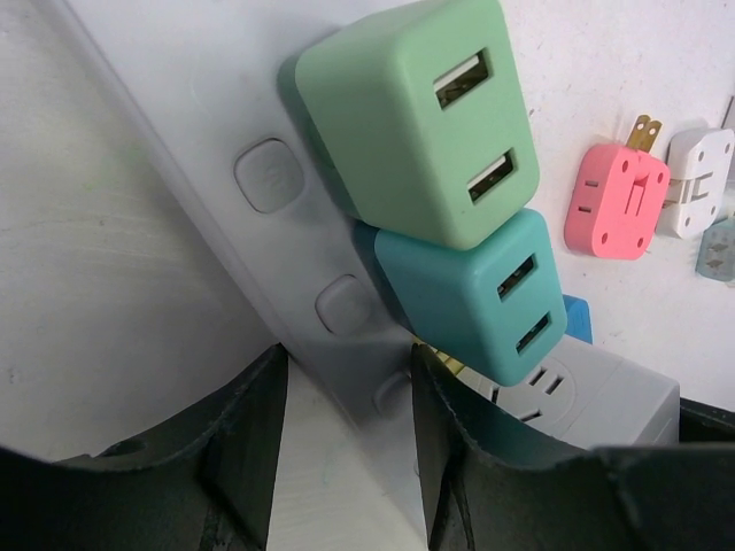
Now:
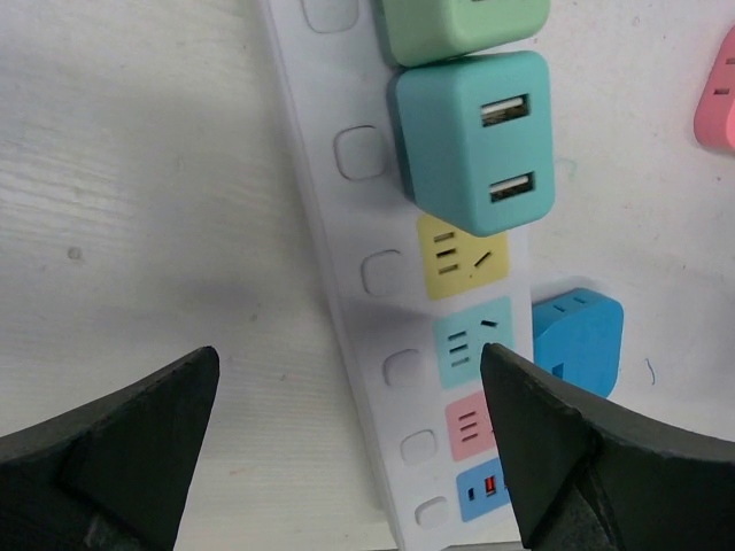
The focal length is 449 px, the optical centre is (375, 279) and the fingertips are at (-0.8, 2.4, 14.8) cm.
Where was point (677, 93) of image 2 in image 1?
[550, 209]
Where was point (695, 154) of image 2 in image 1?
[566, 258]
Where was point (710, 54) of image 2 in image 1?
[572, 174]
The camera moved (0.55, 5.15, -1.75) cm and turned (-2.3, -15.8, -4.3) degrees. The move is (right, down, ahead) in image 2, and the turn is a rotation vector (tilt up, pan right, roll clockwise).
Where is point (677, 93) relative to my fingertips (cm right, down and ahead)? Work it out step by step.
Same point in image 1: (550, 209)
Lens distortion: small
Without the rotation = (550, 209) rotated by (2.3, 15.8, 4.3) degrees = (723, 198)
Parallax in y = 198 − 93 = 105 px
Pixels from centre = 198 − 279 = -81 px
Depth = (focal length × move down − pixels from centre × move ahead) ÷ parallax = (449 × 5.15 − (-81) × (-1.75)) ÷ 105 = (2312.35 − 141.75) ÷ 105 = 2170.6 ÷ 105 = 20.7 cm
Right of the camera ≈ 14.1 cm
Down from the camera ≈ -8.7 cm
Offset = (right, down, depth) − fingertips = (14.1, -8.7, 20.7) − (-0.8, 2.4, 14.8) = (14.9, -11.1, 5.9) cm
Between the fingers? no
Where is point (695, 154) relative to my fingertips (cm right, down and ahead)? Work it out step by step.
Same point in image 1: (566, 258)
Lens distortion: small
Without the rotation = (566, 258) rotated by (2.3, 15.8, 4.3) degrees = (739, 257)
Parallax in y = 257 − 154 = 103 px
Pixels from centre = 257 − 279 = -22 px
Depth = (focal length × move down − pixels from centre × move ahead) ÷ parallax = (449 × 5.15 − (-22) × (-1.75)) ÷ 103 = (2312.35 − 38.5) ÷ 103 = 2273.85 ÷ 103 = 22.1 cm
Right of the camera ≈ 16.0 cm
Down from the camera ≈ -6.2 cm
Offset = (right, down, depth) − fingertips = (16.0, -6.2, 22.1) − (-0.8, 2.4, 14.8) = (16.8, -8.6, 7.3) cm
Between the fingers? no
